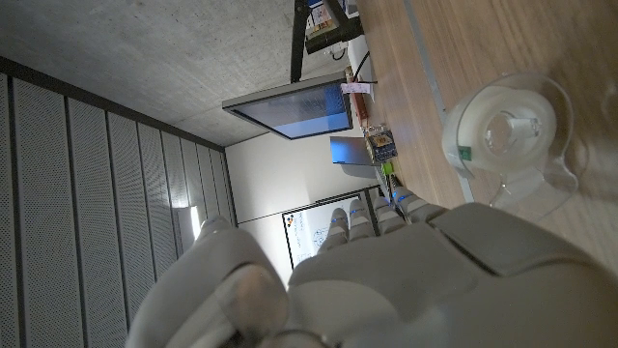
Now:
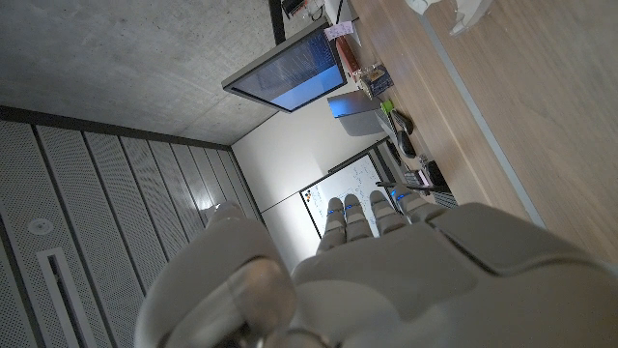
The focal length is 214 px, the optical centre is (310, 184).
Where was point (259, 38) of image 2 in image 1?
[277, 58]
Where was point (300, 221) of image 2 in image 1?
[276, 244]
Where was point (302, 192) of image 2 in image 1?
[285, 215]
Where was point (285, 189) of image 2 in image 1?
[269, 207]
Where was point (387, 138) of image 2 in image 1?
[379, 186]
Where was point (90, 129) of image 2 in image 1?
[76, 95]
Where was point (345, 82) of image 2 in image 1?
[350, 127]
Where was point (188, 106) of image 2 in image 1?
[190, 101]
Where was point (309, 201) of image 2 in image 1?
[290, 226]
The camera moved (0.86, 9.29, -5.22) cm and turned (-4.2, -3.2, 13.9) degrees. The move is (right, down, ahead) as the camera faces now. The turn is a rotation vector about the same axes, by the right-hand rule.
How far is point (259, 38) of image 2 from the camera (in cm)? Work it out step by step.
Match in image 1: (277, 58)
Lens distortion: small, but non-square pixels can throw off triangulation
Estimated depth ≈ 148.7 cm
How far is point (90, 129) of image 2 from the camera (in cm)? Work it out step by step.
Match in image 1: (76, 95)
Lens distortion: small, but non-square pixels can throw off triangulation
Estimated depth ≈ 137.3 cm
